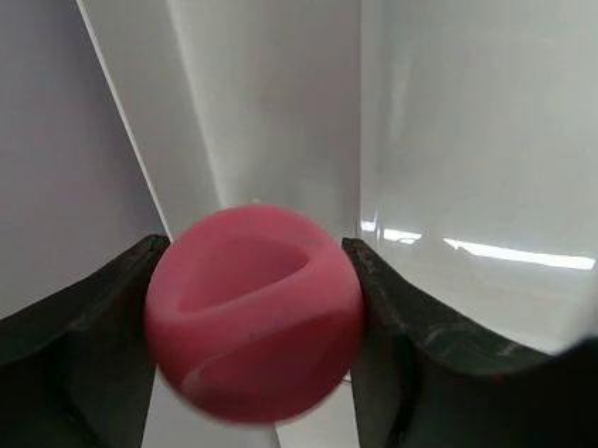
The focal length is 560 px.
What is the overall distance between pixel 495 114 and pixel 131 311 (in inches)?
5.19

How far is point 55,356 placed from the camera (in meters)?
0.076

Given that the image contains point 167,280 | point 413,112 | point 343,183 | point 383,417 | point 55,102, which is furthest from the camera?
point 343,183

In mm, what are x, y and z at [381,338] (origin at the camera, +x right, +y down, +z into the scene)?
(14, 19, 95)

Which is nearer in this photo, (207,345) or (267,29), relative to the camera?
(207,345)

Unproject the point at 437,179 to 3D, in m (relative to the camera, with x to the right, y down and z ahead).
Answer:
(0.052, -0.017, 0.213)

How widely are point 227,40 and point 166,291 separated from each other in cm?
10.2

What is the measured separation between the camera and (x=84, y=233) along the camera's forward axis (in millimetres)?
195

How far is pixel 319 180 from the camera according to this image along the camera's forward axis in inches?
8.85

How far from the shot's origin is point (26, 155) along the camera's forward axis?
0.159 meters

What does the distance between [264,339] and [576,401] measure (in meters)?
0.070

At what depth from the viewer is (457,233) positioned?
0.762ft

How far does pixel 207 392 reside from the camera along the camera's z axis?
10.7cm

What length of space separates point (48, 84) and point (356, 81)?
9.6 centimetres

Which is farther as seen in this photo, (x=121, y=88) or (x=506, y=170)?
(x=506, y=170)

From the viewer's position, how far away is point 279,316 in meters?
0.107

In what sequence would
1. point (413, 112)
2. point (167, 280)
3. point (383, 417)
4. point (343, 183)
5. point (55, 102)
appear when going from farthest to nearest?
point (343, 183), point (413, 112), point (55, 102), point (167, 280), point (383, 417)

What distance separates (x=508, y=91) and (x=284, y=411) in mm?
122

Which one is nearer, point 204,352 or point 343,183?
point 204,352

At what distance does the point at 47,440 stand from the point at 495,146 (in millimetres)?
165

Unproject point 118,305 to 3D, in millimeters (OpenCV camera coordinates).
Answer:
(-34, 15, 104)

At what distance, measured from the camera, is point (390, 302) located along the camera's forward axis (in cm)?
9.8

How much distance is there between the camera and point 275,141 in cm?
21.4
